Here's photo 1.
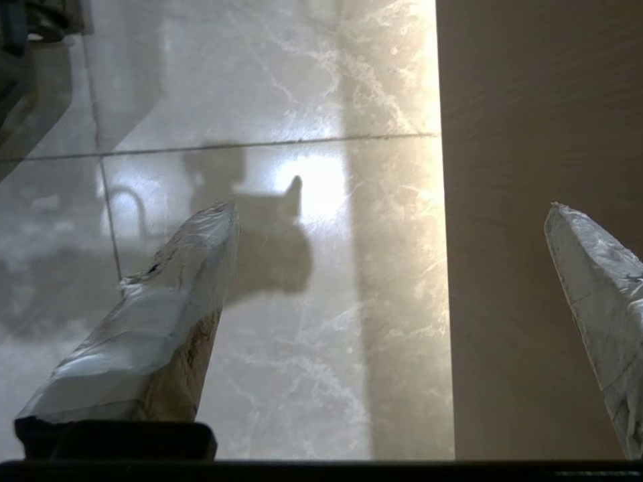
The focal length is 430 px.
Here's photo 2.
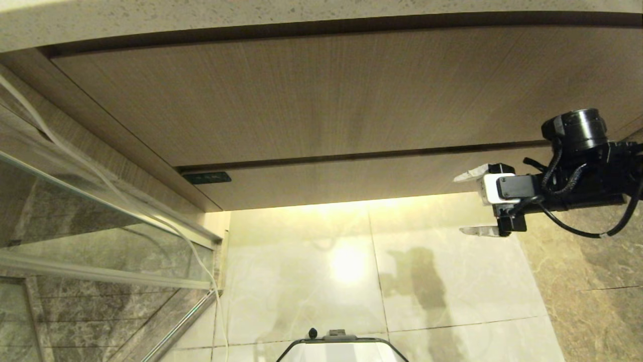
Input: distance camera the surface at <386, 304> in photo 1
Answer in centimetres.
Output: 67.0
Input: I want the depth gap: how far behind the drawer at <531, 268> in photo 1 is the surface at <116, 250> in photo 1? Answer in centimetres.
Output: 31.3
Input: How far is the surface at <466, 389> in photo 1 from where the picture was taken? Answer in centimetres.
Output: 44.2
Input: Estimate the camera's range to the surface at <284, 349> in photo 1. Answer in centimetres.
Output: 66.7
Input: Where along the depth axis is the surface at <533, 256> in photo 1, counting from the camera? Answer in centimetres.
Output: 30.1
